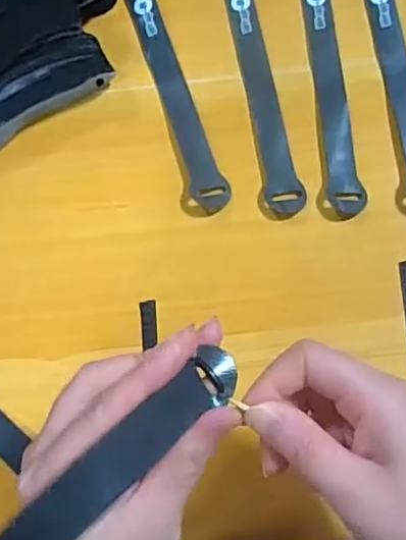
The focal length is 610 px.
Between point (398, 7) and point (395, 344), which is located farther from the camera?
point (398, 7)

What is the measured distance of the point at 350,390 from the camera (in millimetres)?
241

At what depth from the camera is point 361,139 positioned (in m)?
0.394

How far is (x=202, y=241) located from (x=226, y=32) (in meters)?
0.157

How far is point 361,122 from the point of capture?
1.304ft

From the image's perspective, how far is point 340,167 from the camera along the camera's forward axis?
1.280 feet

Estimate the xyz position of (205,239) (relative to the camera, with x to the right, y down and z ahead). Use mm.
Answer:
(2, -19, 387)

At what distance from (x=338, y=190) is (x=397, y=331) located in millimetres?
97

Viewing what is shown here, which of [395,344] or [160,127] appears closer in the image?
[395,344]

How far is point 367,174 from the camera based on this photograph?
0.388 metres

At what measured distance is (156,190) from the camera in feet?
1.310

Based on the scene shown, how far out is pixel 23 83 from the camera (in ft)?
1.359

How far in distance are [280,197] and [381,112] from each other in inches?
3.62

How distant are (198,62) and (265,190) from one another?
0.355 ft

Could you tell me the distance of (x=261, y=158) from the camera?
39.8 centimetres

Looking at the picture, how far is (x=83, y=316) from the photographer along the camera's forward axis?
1.259ft

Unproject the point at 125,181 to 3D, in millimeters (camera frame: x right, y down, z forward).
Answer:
(-50, -58, 403)

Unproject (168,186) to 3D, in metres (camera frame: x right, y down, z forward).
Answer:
(-0.022, -0.055, 0.399)

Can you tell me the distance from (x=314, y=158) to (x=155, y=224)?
0.113 metres

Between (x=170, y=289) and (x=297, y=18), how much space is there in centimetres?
21.4

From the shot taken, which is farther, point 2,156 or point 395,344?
point 2,156
